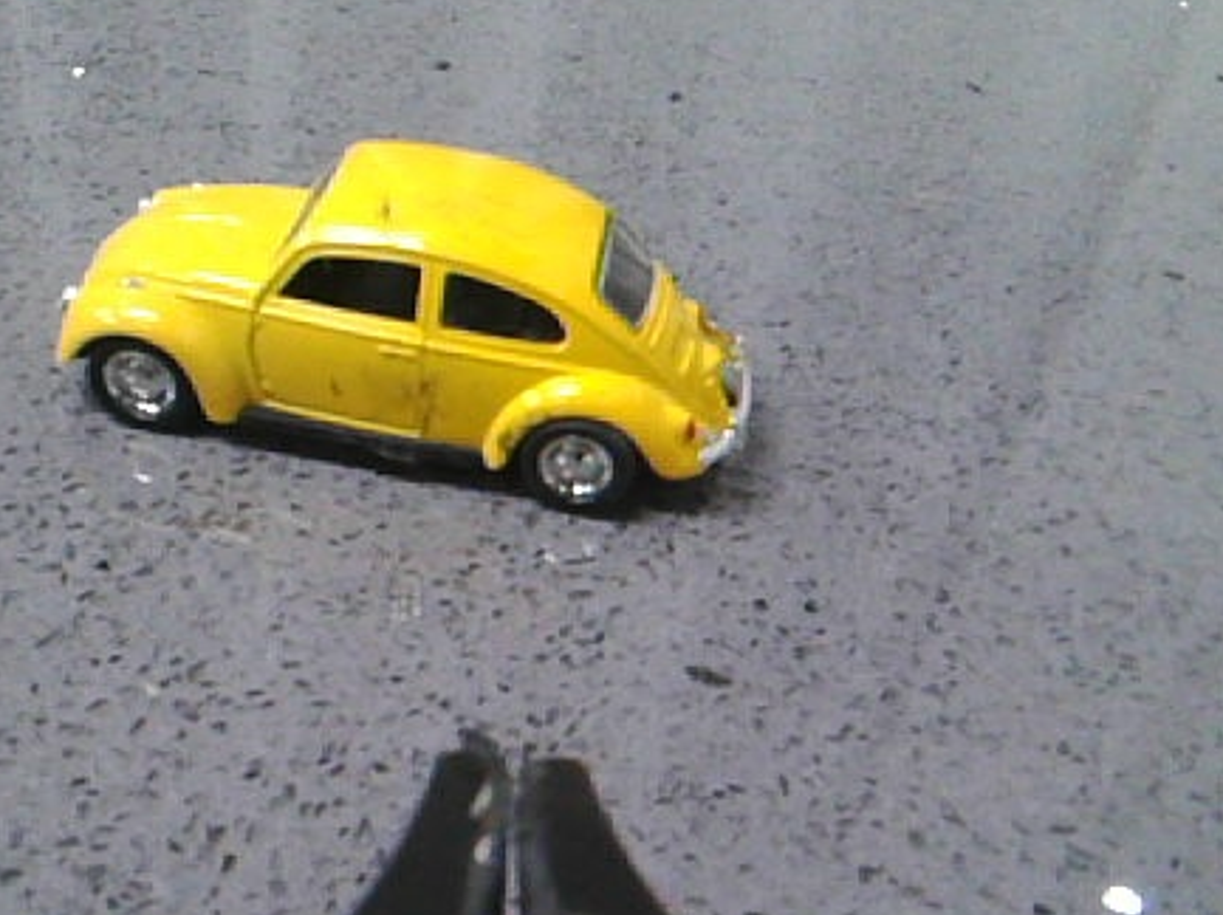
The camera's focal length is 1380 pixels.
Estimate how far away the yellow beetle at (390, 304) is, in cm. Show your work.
True size: about 10.4 cm
Edges: (104, 248), (747, 374)
Size in the image = sqrt((747 - 104)^2 + (374 - 248)^2) = 655 px
Depth = focal length * true size / size in the image = 1380 * 10.4 / 655 = 21.9 cm
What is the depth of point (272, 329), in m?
0.206
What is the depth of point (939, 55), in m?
0.401
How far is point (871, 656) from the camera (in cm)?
19.6
